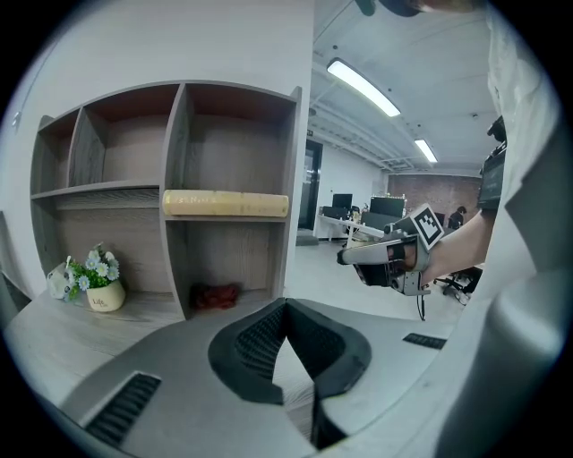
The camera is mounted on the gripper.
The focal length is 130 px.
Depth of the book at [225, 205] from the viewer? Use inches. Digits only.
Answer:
8.6
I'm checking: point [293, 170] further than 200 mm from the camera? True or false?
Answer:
True.
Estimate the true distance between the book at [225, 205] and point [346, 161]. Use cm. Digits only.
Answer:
447.8
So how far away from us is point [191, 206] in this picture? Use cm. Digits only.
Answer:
20.0
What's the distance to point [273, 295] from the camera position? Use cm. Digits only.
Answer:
38.7
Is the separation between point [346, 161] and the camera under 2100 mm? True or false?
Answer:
False.
